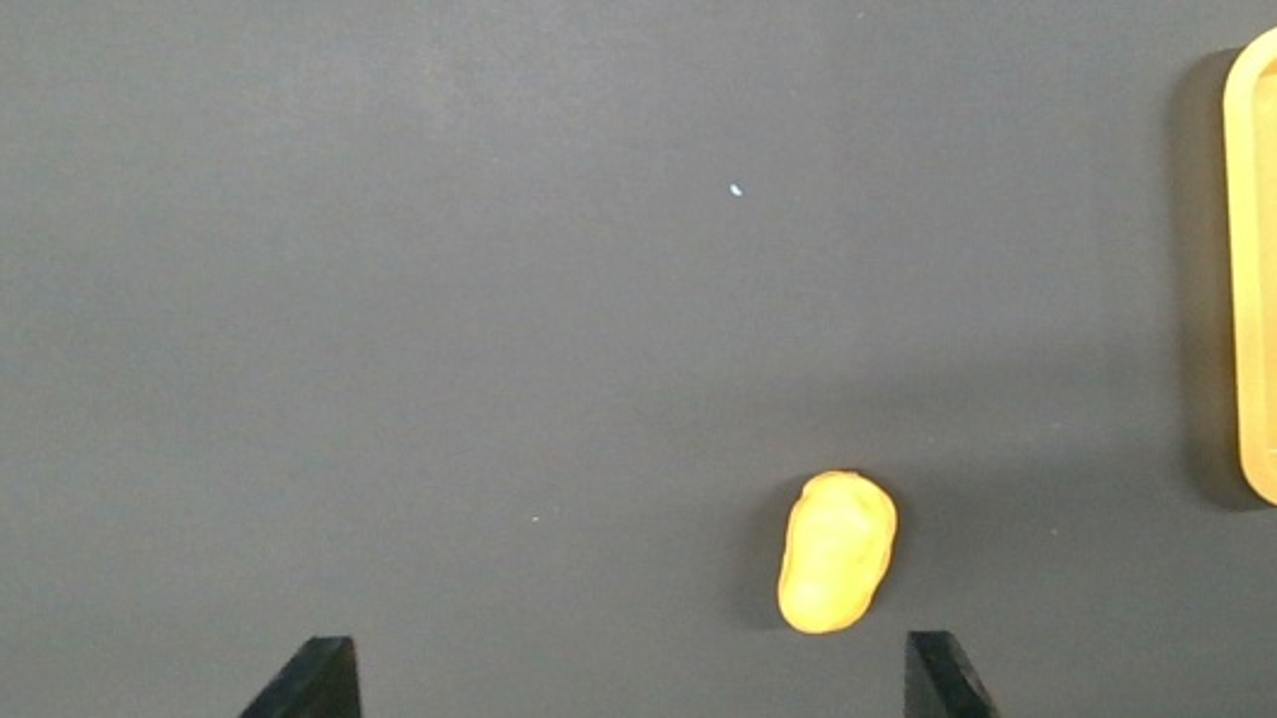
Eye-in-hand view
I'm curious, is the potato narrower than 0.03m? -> no
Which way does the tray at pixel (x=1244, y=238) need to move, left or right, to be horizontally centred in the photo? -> left
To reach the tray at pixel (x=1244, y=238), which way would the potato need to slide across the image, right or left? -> right
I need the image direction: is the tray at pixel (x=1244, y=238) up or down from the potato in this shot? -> up
